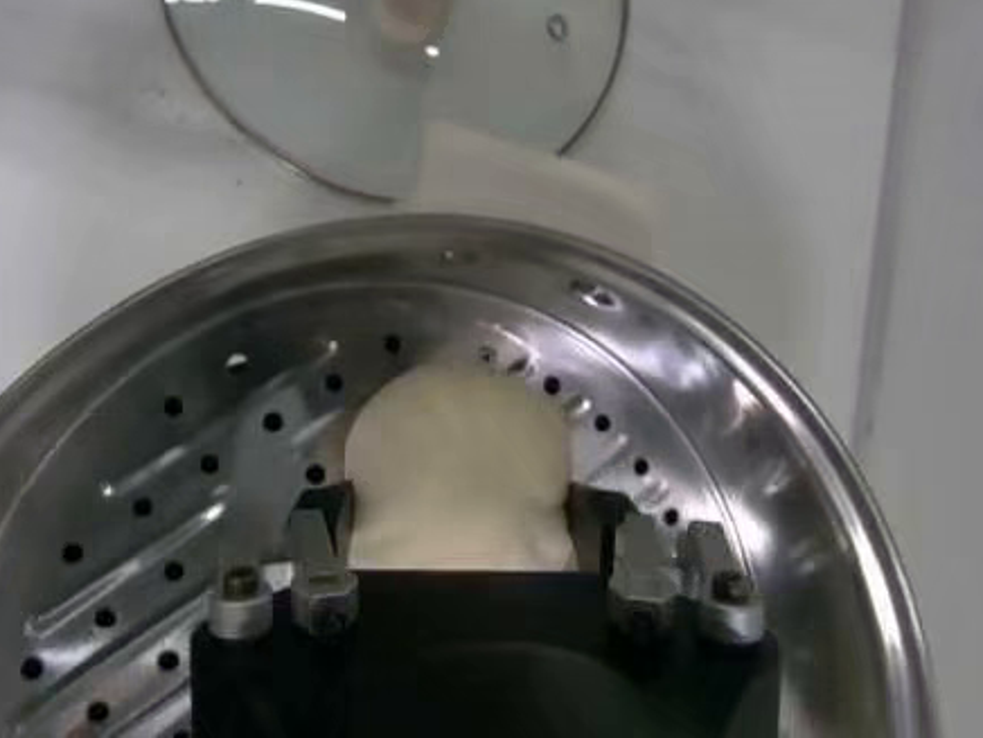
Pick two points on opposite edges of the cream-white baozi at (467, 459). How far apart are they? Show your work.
Real span ≈ 6.9 cm
Opposite edges: (346, 459), (569, 459)
Span in pixels = 569 − 346 = 223 px
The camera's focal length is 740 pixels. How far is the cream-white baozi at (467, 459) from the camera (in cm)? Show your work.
Distance = focal length × real span ÷ span in pixels = 740 × 6.9 ÷ 223 = 22.9 cm
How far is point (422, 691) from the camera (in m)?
0.127
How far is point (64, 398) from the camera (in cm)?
19.2
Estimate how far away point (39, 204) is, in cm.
37.7
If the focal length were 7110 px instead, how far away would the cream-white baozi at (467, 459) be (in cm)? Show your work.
Distance = focal length × real span ÷ span in pixels = 7110 × 6.9 ÷ 223 = 220.0 cm
